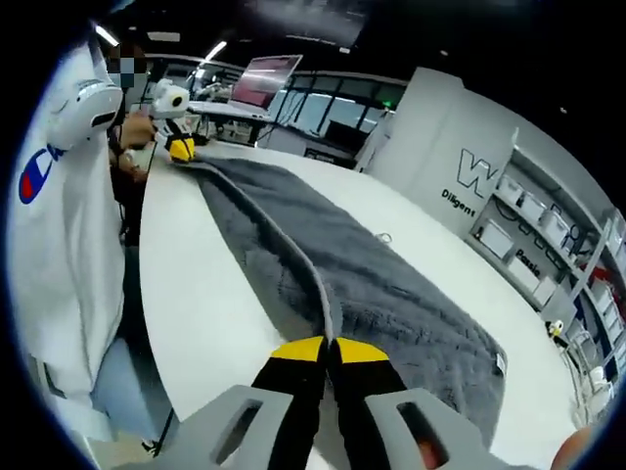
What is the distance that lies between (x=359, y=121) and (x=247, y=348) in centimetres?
426.7

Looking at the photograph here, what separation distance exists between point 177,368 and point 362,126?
4223mm

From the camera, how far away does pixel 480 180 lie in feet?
6.469

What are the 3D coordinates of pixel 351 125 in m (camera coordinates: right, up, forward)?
(0.560, 2.368, 3.663)

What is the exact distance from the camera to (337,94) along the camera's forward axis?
3.749 meters

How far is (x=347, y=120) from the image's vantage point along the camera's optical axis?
3.694 metres

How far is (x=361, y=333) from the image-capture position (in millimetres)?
180

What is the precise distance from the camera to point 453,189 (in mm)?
2243

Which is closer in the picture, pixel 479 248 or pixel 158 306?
pixel 158 306

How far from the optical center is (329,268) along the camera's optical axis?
0.249 meters

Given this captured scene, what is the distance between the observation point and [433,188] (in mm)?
2410

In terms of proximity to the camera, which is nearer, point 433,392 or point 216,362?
point 216,362

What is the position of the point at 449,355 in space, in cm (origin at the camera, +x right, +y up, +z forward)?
(15.2, -13.6, 19.0)

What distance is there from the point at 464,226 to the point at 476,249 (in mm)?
471

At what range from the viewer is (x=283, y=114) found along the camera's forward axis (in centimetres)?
489.2

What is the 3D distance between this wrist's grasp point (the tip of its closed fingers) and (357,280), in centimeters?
12.0

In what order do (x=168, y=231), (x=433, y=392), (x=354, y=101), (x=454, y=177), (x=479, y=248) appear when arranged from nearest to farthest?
(x=433, y=392)
(x=168, y=231)
(x=479, y=248)
(x=454, y=177)
(x=354, y=101)

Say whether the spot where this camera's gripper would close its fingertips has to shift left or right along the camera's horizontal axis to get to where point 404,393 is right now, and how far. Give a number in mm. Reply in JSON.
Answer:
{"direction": "right", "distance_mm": 19}

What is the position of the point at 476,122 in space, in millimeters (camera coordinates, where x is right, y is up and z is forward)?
(2016, 1591, 1814)

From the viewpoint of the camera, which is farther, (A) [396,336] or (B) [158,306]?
(A) [396,336]

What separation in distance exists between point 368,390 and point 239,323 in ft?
0.392

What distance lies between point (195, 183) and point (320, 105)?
16.187 feet

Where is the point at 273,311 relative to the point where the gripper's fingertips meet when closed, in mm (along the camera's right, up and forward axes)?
(-55, -4, 41)

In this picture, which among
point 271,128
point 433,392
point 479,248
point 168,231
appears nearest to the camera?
point 433,392

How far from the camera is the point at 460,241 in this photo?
898 mm

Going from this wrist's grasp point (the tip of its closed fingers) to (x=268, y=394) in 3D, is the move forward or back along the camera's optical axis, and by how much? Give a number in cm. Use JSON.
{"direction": "back", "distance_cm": 6.9}

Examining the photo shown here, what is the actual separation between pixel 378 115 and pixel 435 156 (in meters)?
1.645
